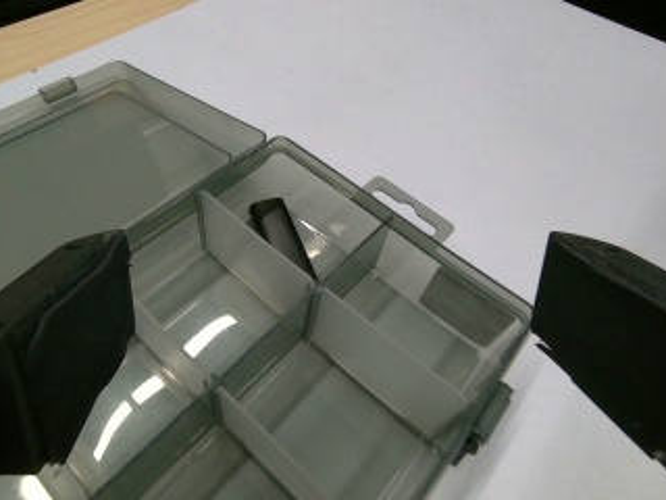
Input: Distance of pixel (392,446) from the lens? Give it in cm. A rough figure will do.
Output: 17cm from the camera.
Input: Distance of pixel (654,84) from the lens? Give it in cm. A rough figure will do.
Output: 36cm from the camera.
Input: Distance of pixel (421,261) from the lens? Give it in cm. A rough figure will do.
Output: 19cm from the camera.
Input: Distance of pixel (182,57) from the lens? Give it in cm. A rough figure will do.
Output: 29cm from the camera.
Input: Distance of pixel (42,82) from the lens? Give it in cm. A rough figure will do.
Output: 26cm from the camera.
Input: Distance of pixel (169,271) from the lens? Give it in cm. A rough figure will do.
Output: 20cm from the camera.
